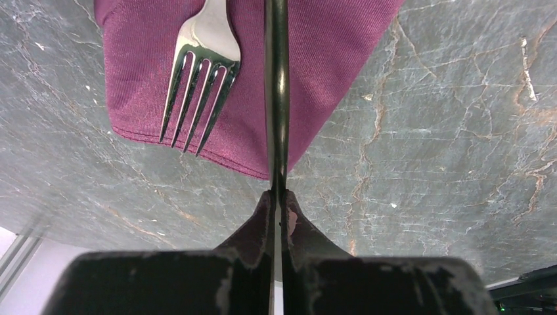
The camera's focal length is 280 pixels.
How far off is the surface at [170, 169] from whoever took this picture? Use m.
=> 0.217
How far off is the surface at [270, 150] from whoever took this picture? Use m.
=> 0.127
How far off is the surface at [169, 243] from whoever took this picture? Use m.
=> 0.394
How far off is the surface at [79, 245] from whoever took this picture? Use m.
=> 0.509
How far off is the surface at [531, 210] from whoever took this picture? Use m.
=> 0.180
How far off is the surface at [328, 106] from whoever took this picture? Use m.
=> 0.121
